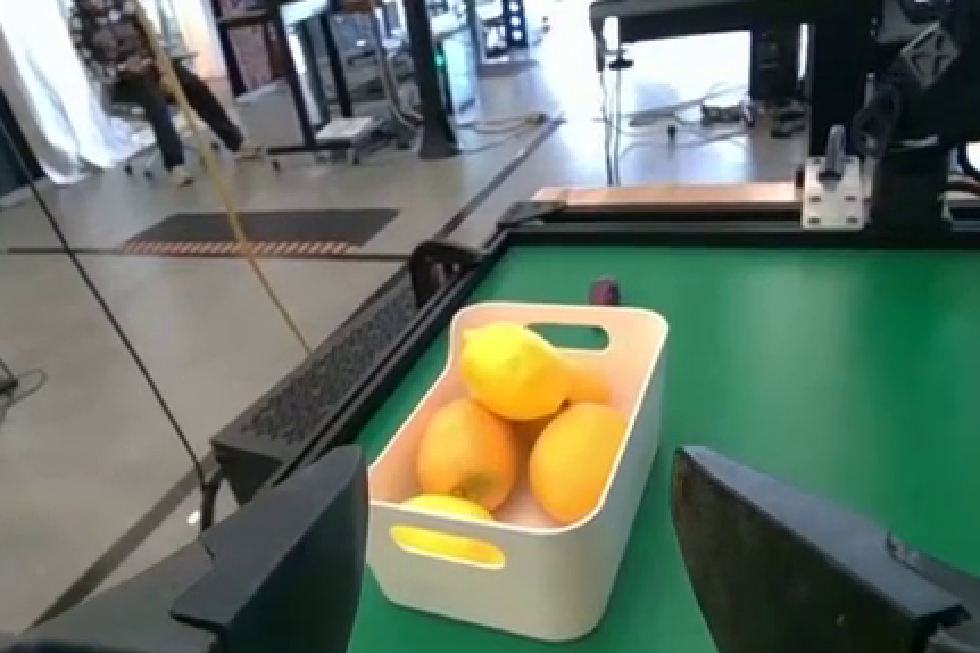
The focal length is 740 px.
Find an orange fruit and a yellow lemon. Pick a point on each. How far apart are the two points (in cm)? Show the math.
Orange fruit: pixel (469, 447), depth ~ 40.6 cm
Yellow lemon: pixel (510, 365), depth ~ 40.6 cm
Offset in the image plane ~ 5.0 cm
Depth offset = 40.6 - 40.6 = 0.0 cm
Straight-line distance = sqrt(offset in the image plane**2 + depth offset**2) = sqrt(5.0**2 + 0.0**2) = 5.0 cm
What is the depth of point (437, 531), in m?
0.34
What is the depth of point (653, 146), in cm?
336.9
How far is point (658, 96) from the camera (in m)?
3.68
